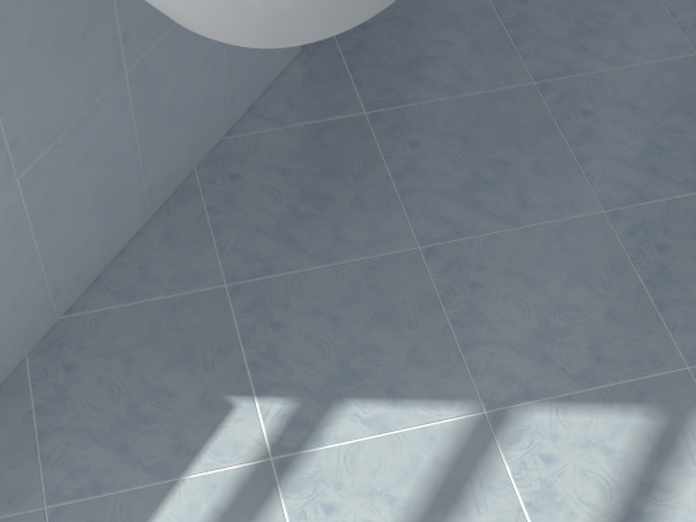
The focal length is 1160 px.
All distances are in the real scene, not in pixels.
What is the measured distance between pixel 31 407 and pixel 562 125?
1.07 metres

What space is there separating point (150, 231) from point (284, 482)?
0.53m

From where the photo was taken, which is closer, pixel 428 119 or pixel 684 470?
pixel 684 470

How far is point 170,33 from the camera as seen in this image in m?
1.79

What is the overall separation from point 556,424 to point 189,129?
0.79m

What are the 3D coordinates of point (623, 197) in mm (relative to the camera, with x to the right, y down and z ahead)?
(479, -110, 2044)

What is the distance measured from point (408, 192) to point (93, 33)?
66 cm

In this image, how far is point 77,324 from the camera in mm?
1841

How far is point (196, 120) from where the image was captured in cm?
199

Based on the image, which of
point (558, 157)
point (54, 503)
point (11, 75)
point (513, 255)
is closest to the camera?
point (11, 75)

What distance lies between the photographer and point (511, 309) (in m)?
1.88

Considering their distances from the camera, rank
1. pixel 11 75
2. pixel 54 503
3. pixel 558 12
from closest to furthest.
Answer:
1. pixel 11 75
2. pixel 54 503
3. pixel 558 12

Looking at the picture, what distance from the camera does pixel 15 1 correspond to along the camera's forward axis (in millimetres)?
1427

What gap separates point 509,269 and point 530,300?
70 mm

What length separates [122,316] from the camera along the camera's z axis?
1.85 meters

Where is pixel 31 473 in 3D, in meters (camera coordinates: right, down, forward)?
(-0.46, 0.31, 1.67)

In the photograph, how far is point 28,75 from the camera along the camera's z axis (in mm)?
1510

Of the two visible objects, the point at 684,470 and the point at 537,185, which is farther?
the point at 537,185

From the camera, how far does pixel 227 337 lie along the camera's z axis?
1.83 metres

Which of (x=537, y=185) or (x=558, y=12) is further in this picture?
(x=558, y=12)

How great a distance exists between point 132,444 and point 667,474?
79 cm

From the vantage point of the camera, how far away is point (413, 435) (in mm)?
1732

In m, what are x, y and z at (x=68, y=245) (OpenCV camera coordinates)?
(-0.43, -0.02, 1.78)
